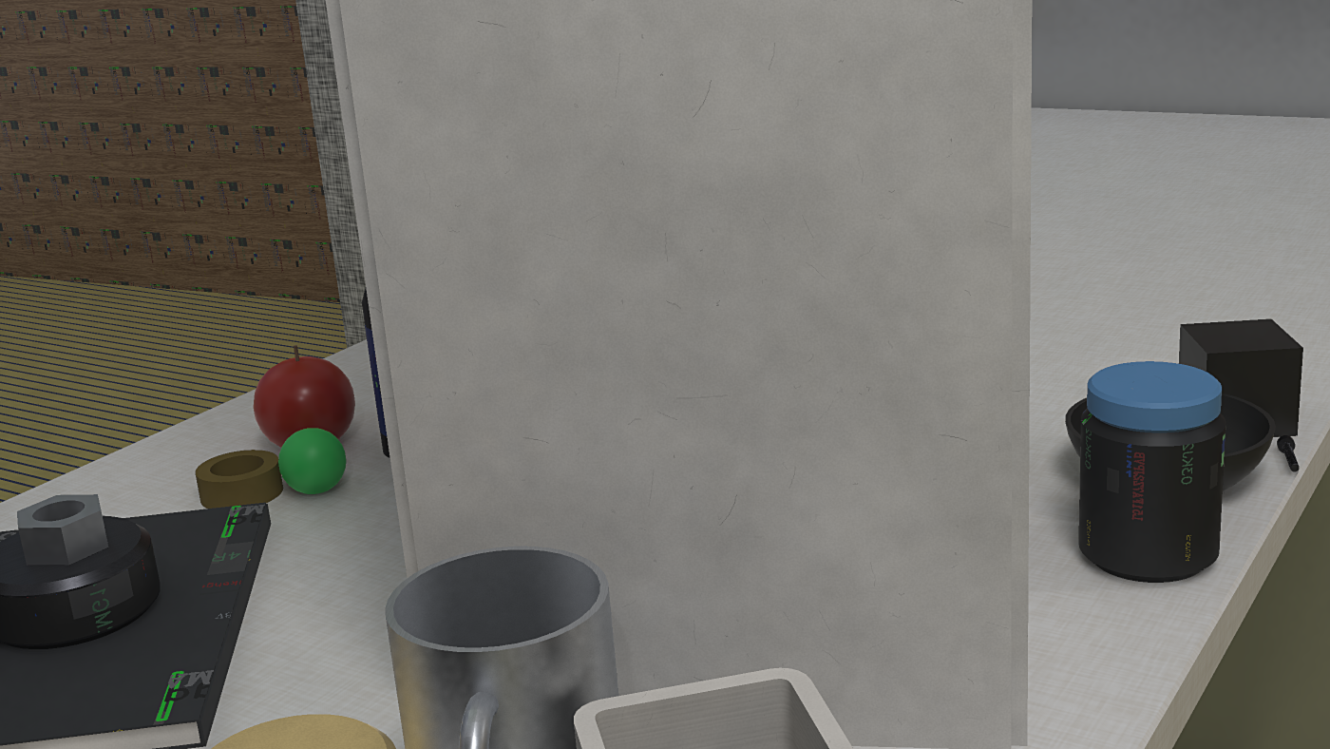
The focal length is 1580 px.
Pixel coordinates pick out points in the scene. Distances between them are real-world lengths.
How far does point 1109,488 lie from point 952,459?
188mm

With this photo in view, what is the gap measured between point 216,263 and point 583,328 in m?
4.28

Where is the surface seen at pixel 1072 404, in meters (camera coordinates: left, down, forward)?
(-0.258, 0.019, 1.002)

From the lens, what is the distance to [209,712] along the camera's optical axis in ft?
2.32

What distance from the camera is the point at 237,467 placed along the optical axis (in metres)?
0.97

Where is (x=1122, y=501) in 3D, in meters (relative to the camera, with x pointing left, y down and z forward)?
(-0.220, 0.061, 0.760)

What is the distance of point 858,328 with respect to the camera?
0.60 metres

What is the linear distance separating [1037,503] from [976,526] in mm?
266

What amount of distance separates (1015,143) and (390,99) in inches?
9.11

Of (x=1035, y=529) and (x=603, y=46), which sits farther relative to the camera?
(x=1035, y=529)

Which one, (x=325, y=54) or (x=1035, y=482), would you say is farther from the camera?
(x=325, y=54)

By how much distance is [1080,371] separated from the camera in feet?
3.47

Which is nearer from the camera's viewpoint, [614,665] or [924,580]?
[614,665]

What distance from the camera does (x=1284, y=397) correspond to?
3.023 feet

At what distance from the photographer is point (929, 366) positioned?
0.60 metres

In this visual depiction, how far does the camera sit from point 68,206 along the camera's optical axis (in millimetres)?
4861

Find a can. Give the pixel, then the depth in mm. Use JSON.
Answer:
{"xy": [77, 590], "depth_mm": 752}

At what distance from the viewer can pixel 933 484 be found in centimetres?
61.3

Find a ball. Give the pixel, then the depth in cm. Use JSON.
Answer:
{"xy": [312, 461], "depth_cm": 93.0}
